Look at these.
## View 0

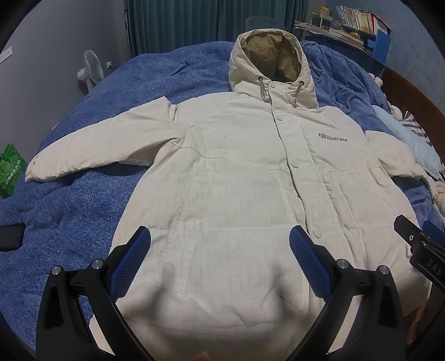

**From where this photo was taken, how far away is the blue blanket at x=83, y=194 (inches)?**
8.5 in

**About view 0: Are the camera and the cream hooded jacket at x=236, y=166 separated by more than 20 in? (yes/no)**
no

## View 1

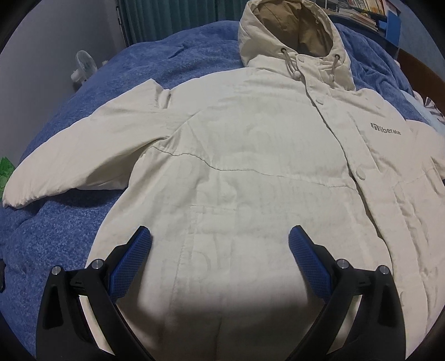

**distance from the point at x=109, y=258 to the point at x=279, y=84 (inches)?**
12.5 in

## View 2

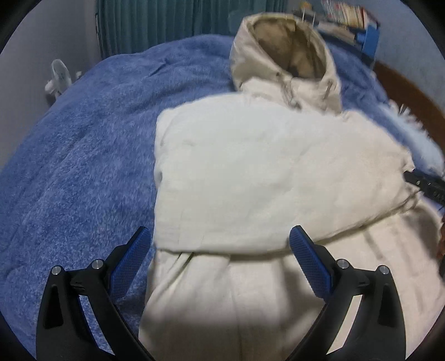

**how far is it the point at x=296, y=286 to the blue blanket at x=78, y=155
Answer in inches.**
13.1 in

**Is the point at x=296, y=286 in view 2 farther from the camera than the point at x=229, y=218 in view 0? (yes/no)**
no

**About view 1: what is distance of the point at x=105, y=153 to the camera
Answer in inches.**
5.8 in

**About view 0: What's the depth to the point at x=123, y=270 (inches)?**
2.7 in

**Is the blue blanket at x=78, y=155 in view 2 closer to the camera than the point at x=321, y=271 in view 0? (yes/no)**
no

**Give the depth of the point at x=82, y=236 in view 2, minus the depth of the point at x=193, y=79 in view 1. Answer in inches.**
-6.1 in

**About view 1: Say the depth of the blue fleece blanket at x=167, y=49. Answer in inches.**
19.4 in

